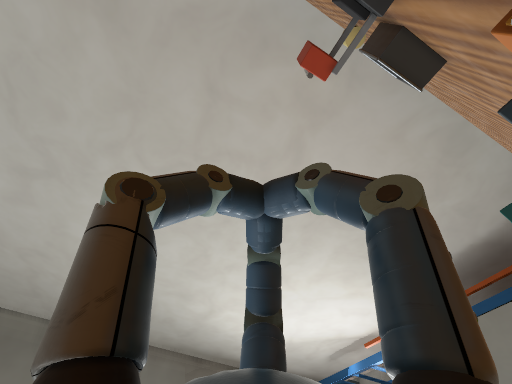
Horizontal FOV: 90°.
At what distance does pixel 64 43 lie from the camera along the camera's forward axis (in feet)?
4.738

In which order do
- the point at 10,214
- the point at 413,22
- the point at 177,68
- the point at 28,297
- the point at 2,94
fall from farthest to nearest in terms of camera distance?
the point at 28,297 > the point at 10,214 > the point at 2,94 > the point at 177,68 > the point at 413,22

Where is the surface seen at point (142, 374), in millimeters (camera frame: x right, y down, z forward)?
(-1518, 2441, 3429)

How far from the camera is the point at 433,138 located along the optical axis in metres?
1.708

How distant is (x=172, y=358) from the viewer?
3.731 m

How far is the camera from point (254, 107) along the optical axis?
1.624 metres

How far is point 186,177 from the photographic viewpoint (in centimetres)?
9.5

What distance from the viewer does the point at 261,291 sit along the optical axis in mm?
120

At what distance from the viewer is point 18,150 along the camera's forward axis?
6.111 ft

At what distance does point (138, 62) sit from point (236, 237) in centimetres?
152.2

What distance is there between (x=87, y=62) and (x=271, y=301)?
1881 mm

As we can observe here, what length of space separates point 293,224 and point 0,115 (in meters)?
2.231

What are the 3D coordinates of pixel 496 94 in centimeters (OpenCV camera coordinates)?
(43.9, -17.8, 46.9)

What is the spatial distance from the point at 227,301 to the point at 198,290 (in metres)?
0.371

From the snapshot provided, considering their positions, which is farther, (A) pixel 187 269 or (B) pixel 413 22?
(A) pixel 187 269

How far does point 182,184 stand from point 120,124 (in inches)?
75.07

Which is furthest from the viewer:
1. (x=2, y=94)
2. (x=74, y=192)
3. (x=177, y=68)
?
(x=74, y=192)

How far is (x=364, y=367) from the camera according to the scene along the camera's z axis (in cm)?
305.7

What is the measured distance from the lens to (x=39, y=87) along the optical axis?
1.592 m

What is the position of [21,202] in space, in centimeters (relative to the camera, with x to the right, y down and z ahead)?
(-197.5, 8.8, 215.9)

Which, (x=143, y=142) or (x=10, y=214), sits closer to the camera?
(x=143, y=142)

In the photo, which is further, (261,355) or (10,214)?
(10,214)

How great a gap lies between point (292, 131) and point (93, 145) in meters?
1.403
